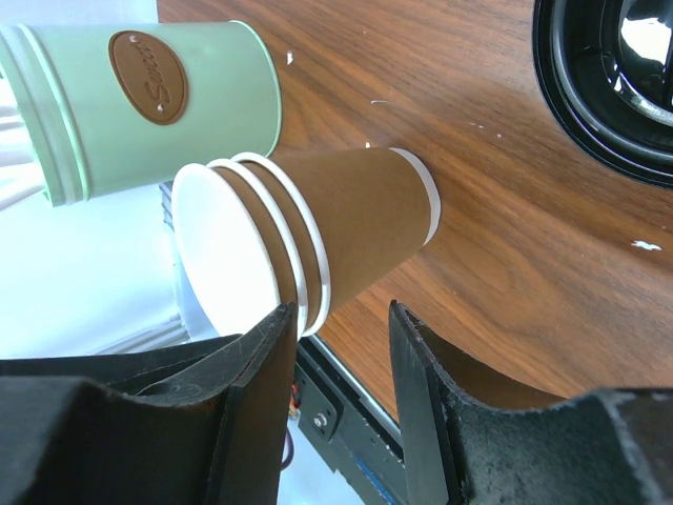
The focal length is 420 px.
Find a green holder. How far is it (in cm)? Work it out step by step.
Pixel: (158, 100)
Endpoints: (23, 118), (270, 58)
Apparent size = √((270 − 23)² + (118 − 58)²) = 254 px
True size ≈ 15.5 cm
Distance from the camera = focal length × true size ÷ apparent size = 420 × 15.5 ÷ 254 = 25.6 cm
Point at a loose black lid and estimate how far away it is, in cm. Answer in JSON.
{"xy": [615, 84], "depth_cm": 11.7}
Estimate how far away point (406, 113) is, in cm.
21.9
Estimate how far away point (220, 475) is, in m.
0.063
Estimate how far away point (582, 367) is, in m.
0.193
